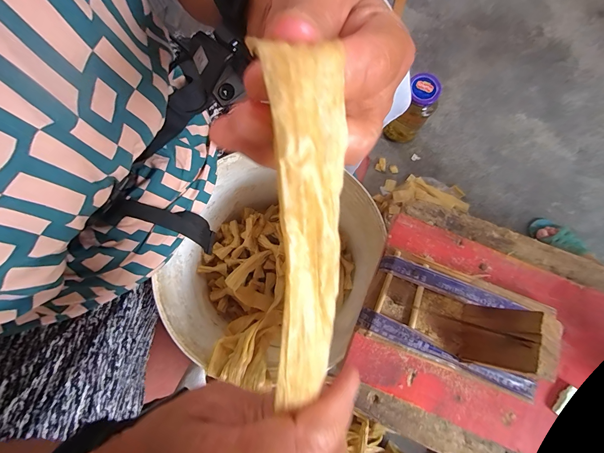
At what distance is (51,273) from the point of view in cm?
24.7

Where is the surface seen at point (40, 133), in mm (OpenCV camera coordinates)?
(-165, -59, 190)

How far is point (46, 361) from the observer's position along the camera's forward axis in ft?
1.03

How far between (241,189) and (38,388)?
1.127 feet

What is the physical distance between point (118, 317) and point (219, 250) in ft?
0.64

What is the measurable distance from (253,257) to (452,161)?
0.62 meters

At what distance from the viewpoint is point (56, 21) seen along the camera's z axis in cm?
17.6

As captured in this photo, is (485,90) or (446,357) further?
(485,90)

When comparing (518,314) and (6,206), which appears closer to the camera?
(6,206)

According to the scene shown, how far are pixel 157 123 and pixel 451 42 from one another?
975mm

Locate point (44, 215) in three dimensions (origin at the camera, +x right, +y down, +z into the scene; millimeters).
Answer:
(-191, -9, 224)

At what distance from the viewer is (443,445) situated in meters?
0.28

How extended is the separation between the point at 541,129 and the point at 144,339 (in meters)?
1.05

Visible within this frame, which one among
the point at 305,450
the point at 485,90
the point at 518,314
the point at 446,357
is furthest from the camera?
the point at 485,90

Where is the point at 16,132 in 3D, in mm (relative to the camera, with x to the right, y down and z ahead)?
(-168, -55, 177)

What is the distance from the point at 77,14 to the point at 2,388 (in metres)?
0.35

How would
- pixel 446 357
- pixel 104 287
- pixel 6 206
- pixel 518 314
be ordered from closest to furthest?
pixel 6 206 → pixel 518 314 → pixel 446 357 → pixel 104 287

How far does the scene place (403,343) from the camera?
10.44 inches

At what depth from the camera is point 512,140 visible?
82.1cm

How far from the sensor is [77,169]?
0.738 feet

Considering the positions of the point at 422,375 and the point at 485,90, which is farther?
the point at 485,90

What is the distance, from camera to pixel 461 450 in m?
0.28

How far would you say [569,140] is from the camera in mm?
825
